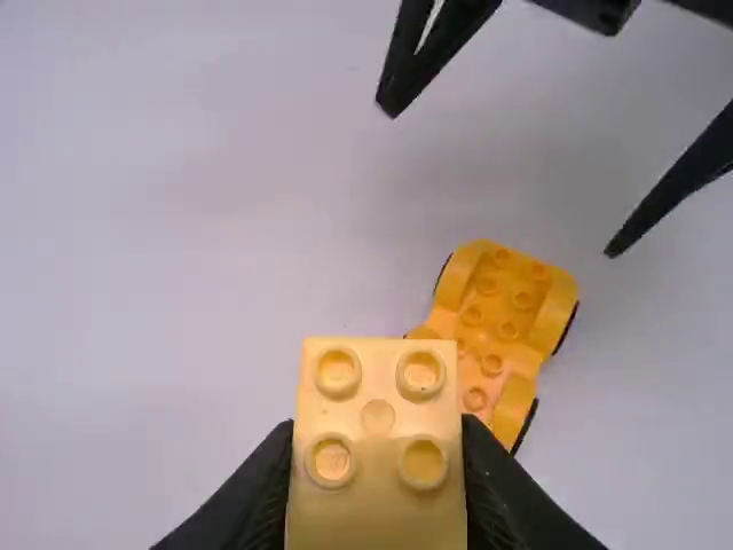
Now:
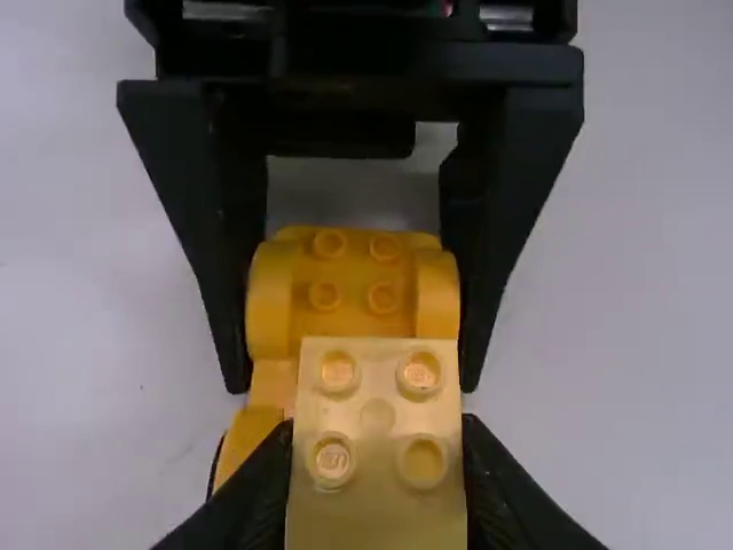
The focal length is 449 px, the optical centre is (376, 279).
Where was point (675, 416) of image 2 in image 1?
[700, 323]
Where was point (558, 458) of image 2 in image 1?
[617, 353]
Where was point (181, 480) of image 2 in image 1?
hidden
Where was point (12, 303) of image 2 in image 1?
[264, 287]
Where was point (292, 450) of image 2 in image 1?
on the gripper
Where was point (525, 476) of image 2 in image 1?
on the gripper
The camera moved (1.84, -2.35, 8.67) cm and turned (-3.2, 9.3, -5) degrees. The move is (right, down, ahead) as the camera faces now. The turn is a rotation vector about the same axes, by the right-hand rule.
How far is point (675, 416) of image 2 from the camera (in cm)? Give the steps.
Same point in image 1: (700, 323)
Lens distortion: small
Corrected for the turn = (700, 323) rotated by (3.2, -9.3, 5) degrees = (595, 317)
Disparity in y = 317 − 416 = -99 px
Pixels from centre = 317 − 279 = 38 px
Depth = (focal length × move down − pixels from centre × move ahead) / disparity = (449 × (-2.35) − 38 × 8.67) / (-99) = (-1055.15 − 329.46) / (-99) = -1384.61 / (-99) = 14.0 cm
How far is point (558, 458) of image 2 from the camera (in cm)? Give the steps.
Same point in image 1: (617, 353)
Lens distortion: small
Corrected for the turn = (617, 353) rotated by (3.2, -9.3, 5) degrees = (523, 339)
Disparity in y = 339 − 458 = -119 px
Pixels from centre = 339 − 279 = 60 px
Depth = (focal length × move down − pixels from centre × move ahead) / disparity = (449 × (-2.35) − 60 × 8.67) / (-119) = (-1055.15 − 520.2) / (-119) = -1575.35 / (-119) = 13.2 cm
